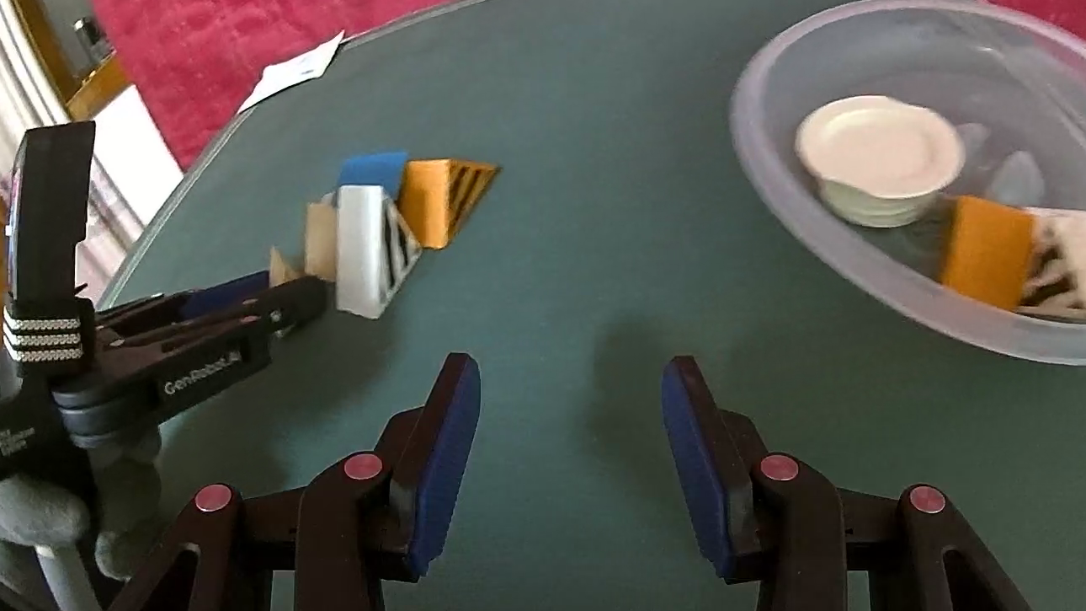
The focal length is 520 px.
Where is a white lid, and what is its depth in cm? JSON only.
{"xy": [881, 146], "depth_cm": 17.0}
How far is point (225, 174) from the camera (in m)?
0.421
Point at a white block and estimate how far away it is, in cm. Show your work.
Position in the image: (376, 244)
Edges: (378, 186), (378, 315)
Span in pixels = 315 - 186 = 129 px
True span ≈ 5.7 cm
Depth = focal length * true span / span in pixels = 520 * 5.7 / 129 = 23.0 cm
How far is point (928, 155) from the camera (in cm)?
15.6
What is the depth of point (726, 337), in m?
0.163
